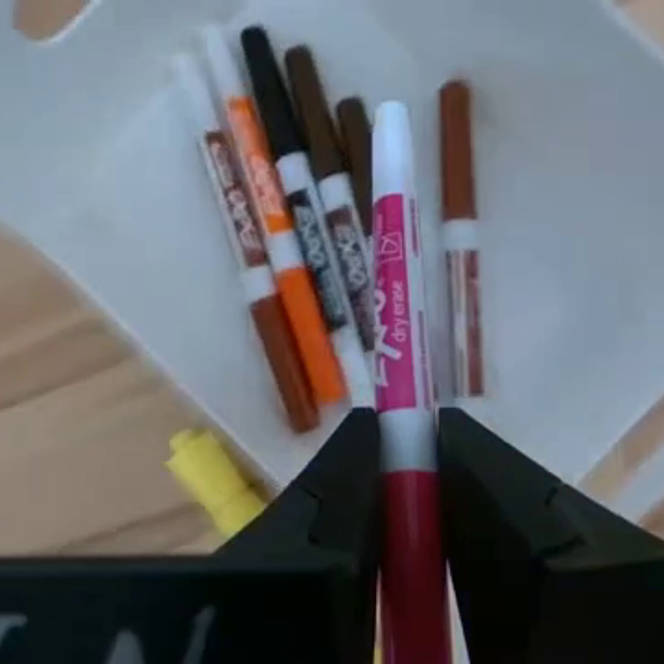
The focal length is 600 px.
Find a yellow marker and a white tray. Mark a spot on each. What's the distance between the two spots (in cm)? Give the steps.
Yellow marker: pixel (201, 467), depth ≈ 20.1 cm
White tray: pixel (661, 242), depth ≈ 21.1 cm
Difference in the image plane ≈ 17.8 cm
Depth difference = 21.1 - 20.1 = 1.0 cm
Distance = √(difference in the image plane² + depth difference²) = √(17.8² + 1.0²) = 17.8 cm
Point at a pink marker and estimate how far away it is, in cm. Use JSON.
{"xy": [412, 620], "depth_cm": 8.3}
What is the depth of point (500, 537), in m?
0.069
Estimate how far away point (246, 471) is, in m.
0.212
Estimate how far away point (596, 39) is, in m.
0.212
